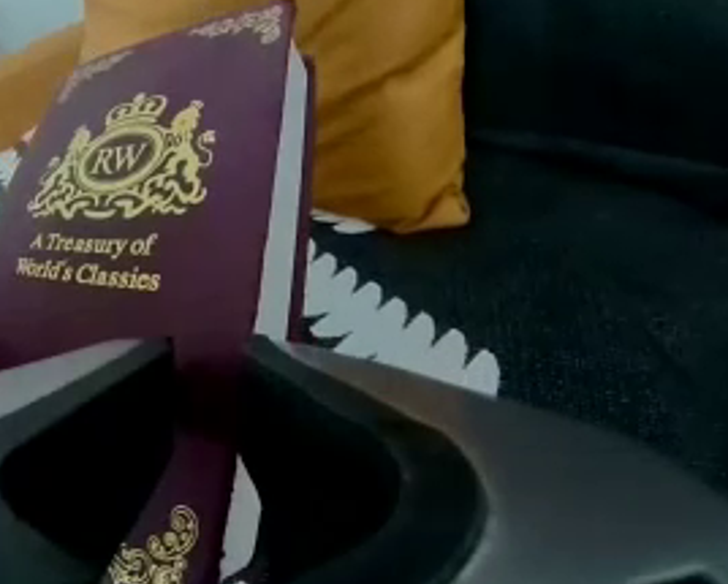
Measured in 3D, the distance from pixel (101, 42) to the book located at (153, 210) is 40.3 cm.
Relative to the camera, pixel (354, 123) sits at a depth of 27.5 cm.
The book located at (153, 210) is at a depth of 11.7 cm.
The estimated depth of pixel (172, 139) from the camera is 12.0 cm.
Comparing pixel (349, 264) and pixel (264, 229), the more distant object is pixel (349, 264).
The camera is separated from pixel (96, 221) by 11.6 cm.
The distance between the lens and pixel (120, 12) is 30.6 cm.
